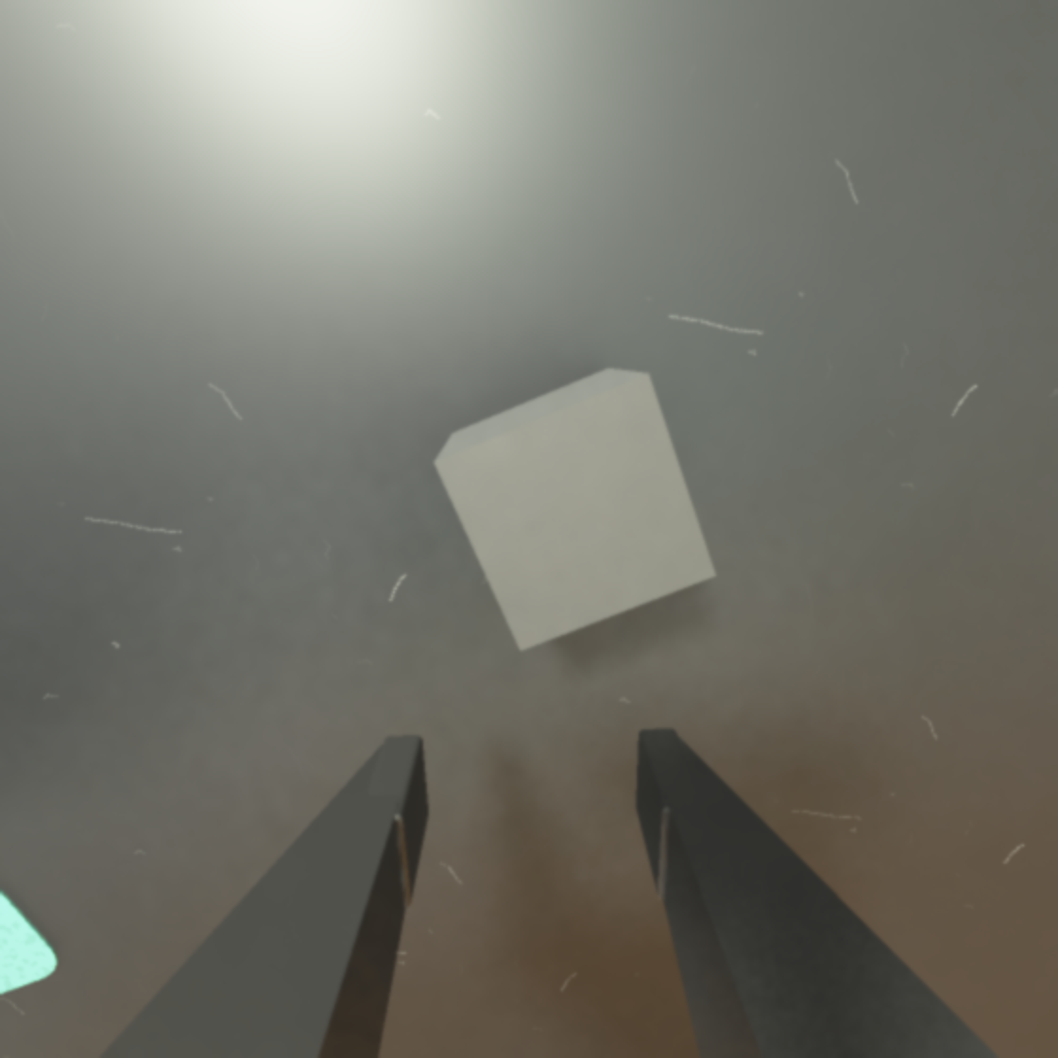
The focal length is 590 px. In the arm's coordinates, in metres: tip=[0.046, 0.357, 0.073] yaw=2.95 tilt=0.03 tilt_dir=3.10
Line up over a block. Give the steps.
Block: at (575, 505)
Spot straight below the gripper: (522, 640)
Error right in the picture: about 0.009 m
Error up in the picture: about 0.052 m
Picture right, in the arm's axes = (cos(yaw), sin(yaw)) = (cos(2.95), sin(2.95)) = (-0.982, 0.190)
Picture up, in the arm's axes = (-sin(yaw), cos(yaw)) = (-0.190, -0.982)
Move = error right * picture right + error up * picture up = 0.009 * (-0.982, 0.190) + 0.052 * (-0.190, -0.982) = (-0.019, -0.049) m
New position = tip + move = (0.046, 0.357) + (-0.019, -0.049) = (0.027, 0.308) m
Length of the move = sqrt((-0.019)^2 + (-0.049)^2) = 0.053 m
Already lined up (within 0.02 m)? 0.053 >= 0.02, so no
